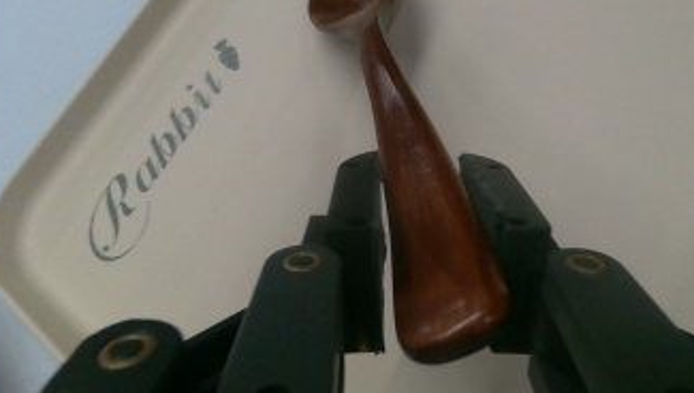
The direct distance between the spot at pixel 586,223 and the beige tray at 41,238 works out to 0.210 metres.
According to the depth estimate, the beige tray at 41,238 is 0.204 metres from the camera.
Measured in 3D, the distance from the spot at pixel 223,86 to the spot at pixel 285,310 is 0.152 metres.
